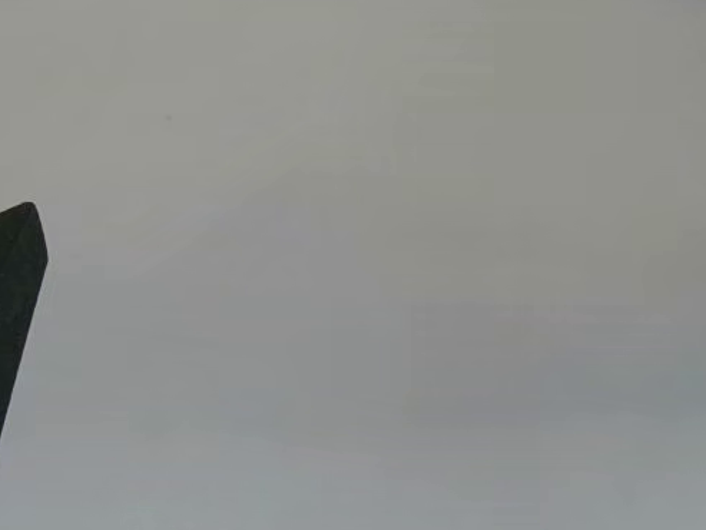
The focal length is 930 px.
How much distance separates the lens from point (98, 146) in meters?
0.464

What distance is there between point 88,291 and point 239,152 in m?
0.120

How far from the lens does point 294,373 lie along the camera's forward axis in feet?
1.131

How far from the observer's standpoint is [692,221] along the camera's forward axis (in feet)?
1.403

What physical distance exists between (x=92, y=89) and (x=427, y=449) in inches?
11.86

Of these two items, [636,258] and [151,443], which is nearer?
[151,443]

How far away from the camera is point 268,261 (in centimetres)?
39.6

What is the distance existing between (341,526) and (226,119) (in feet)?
0.848

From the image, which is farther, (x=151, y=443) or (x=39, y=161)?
(x=39, y=161)

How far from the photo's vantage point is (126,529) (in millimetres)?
290

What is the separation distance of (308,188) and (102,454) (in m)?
0.175

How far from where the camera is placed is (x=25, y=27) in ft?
1.862

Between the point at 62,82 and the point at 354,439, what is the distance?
30.3 centimetres

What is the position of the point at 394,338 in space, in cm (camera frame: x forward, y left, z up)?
(36.2, -1.5, -2.9)

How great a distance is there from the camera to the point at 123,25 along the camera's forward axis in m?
0.574

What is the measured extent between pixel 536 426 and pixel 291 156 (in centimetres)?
19.7

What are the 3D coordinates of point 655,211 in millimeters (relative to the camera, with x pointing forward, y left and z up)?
(433, -138, 25)

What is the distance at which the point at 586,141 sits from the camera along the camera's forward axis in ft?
1.577

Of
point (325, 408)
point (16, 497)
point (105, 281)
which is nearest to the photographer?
point (16, 497)

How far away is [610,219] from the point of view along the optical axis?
1.403 ft

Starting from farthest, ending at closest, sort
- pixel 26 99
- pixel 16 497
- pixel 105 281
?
1. pixel 26 99
2. pixel 105 281
3. pixel 16 497

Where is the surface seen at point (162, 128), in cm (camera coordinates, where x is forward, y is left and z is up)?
(48.0, 10.0, 7.1)

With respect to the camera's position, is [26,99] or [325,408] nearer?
[325,408]
